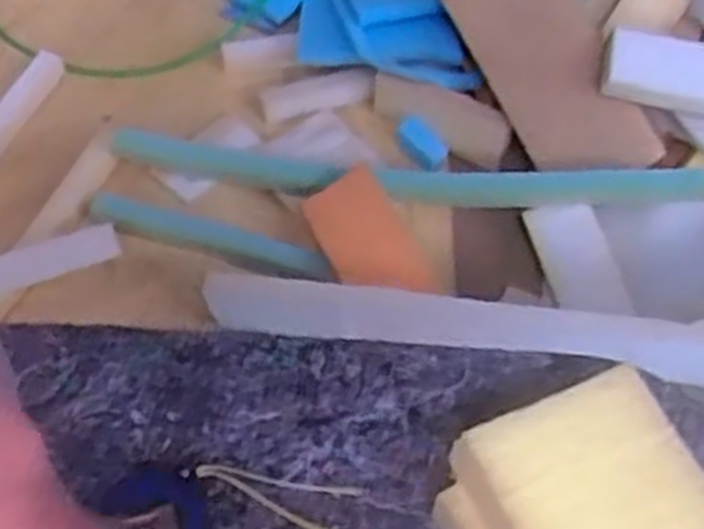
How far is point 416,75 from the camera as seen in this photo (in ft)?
4.48

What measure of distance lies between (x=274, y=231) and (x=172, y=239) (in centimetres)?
13.1

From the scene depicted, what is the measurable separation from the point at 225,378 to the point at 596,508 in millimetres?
195

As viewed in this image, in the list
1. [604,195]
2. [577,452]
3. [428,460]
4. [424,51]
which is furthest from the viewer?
[424,51]

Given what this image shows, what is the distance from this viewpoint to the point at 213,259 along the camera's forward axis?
4.329ft

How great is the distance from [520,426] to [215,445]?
0.15 metres

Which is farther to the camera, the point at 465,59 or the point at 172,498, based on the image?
the point at 465,59

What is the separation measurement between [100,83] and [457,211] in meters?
0.56

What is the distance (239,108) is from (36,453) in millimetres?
1124

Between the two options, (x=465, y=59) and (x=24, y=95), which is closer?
(x=465, y=59)

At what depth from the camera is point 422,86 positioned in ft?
4.44

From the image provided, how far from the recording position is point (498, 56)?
127.8 centimetres

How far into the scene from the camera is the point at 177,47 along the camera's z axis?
1492 mm

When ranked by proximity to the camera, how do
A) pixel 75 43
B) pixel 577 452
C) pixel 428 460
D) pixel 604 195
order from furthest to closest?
pixel 75 43, pixel 604 195, pixel 428 460, pixel 577 452

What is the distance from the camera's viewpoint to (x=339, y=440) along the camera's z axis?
1.614 ft

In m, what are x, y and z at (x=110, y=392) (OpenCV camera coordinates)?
(-0.119, 0.063, 0.507)

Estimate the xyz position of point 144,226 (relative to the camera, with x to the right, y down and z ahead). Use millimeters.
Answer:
(-267, -49, 1327)

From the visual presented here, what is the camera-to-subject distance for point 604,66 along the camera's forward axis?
3.991 ft

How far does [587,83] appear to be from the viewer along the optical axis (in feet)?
4.02

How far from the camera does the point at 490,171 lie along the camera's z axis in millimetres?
1290

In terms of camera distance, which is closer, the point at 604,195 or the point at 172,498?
the point at 172,498

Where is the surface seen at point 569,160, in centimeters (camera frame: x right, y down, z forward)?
(26.5, -12.6, 126.8)

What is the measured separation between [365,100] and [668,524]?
107.6cm
